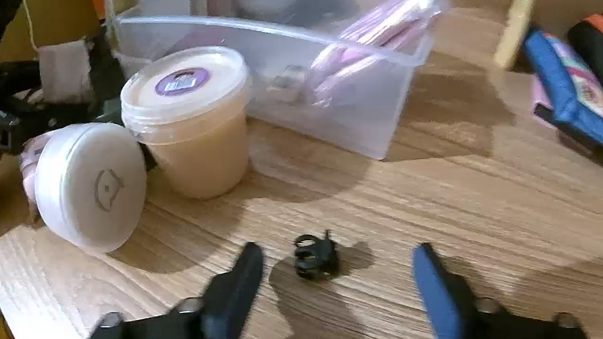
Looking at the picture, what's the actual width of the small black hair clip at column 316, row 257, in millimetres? 21
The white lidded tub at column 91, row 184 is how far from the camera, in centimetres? 9.3
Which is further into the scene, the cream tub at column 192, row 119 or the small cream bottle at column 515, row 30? small cream bottle
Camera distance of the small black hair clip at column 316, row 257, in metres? 0.124
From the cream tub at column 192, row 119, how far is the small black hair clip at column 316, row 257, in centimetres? 7.9
